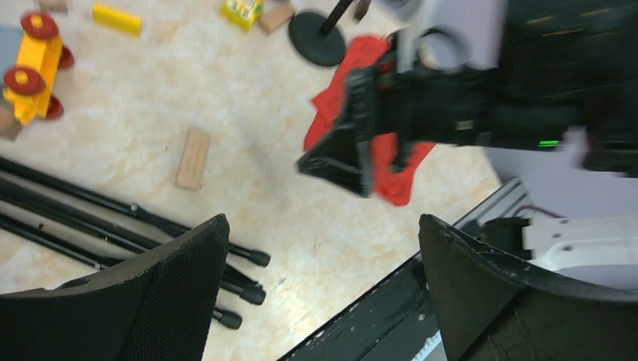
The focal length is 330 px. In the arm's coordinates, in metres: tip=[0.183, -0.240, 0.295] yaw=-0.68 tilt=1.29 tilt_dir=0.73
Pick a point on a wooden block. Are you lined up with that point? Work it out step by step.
Wooden block: at (195, 150)
Where the gripper would land if lowered vertically: (209, 274)
Error right in the image ≈ -0.037 m
Error up in the image ≈ 0.145 m
Image right, in the arm's axes = (cos(yaw), sin(yaw)) = (cos(-0.68), sin(-0.68)) = (0.778, -0.629)
Image up, in the arm's axes = (-sin(yaw), cos(yaw)) = (0.629, 0.778)
Move = error right * image right + error up * image up = -0.037 * (0.778, -0.629) + 0.145 * (0.629, 0.778) = (0.062, 0.136) m
Target = tip + move = (0.183, -0.240) + (0.062, 0.136) = (0.245, -0.104) m
Length of the move = sqrt(0.062^2 + 0.136^2) = 0.149 m
Lined up (within 0.02 m)? 0.149 >= 0.02, so no
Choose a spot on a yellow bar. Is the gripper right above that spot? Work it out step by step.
Yellow bar: at (109, 16)
Where the gripper would land if lowered vertically: (209, 274)
Error right in the image ≈ -0.160 m
Error up in the image ≈ 0.290 m
Image right, in the arm's axes = (cos(yaw), sin(yaw)) = (cos(-0.68), sin(-0.68)) = (0.778, -0.629)
Image up, in the arm's axes = (-sin(yaw), cos(yaw)) = (0.629, 0.778)
Move = error right * image right + error up * image up = -0.160 * (0.778, -0.629) + 0.290 * (0.629, 0.778) = (0.058, 0.326) m
Target = tip + move = (0.183, -0.240) + (0.058, 0.326) = (0.241, 0.086) m
Length of the move = sqrt(0.058^2 + 0.326^2) = 0.331 m
Lined up (within 0.02 m)? 0.331 >= 0.02, so no
